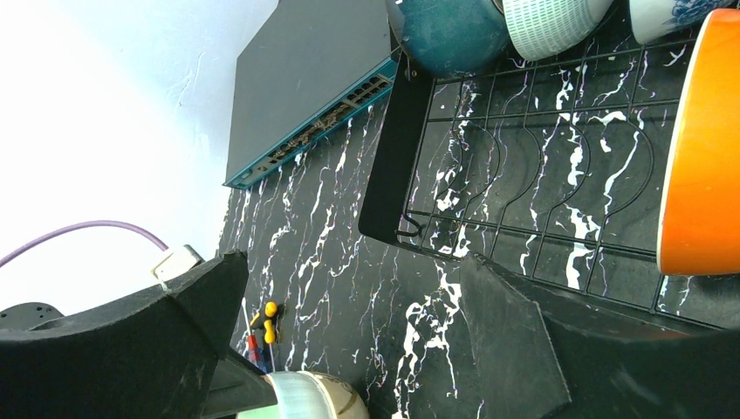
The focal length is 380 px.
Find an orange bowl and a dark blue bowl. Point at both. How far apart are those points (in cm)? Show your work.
Orange bowl: pixel (700, 202), depth ≈ 14.1 cm
Dark blue bowl: pixel (450, 32), depth ≈ 26.8 cm
Difference in the image plane ≈ 14.2 cm
Depth difference = 26.8 - 14.1 = 12.7 cm
Distance = √(difference in the image plane² + depth difference²) = √(14.2² + 12.7²) = 19.1 cm
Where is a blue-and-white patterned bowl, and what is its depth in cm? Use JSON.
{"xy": [661, 17], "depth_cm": 19.2}
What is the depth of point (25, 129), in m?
0.613
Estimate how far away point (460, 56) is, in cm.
28.4
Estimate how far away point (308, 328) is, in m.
0.495
